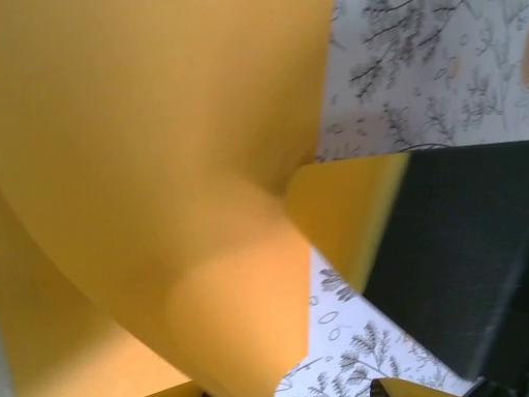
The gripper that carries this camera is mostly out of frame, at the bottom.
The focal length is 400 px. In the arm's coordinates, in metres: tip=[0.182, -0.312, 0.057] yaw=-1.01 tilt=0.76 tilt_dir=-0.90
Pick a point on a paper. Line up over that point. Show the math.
Paper: pixel (160, 155)
Where the gripper would land: (198, 326)
Offset right in the picture ≈ -0.005 m
Offset up in the picture ≈ 0.052 m
Picture right, in the arm's axes = (cos(yaw), sin(yaw)) = (cos(-1.01), sin(-1.01)) = (0.532, -0.847)
Picture up, in the arm's axes = (-sin(yaw), cos(yaw)) = (0.847, 0.532)
Move = offset right · picture right + offset up · picture up = -0.005 · (0.532, -0.847) + 0.052 · (0.847, 0.532) = (0.041, 0.032) m
New position = tip + move = (0.182, -0.312) + (0.041, 0.032) = (0.223, -0.280) m
Length of the move = √(0.041² + 0.032²) = 0.052 m
Lined up before moving (within 0.02 m)? 0.052 ≥ 0.02, so no
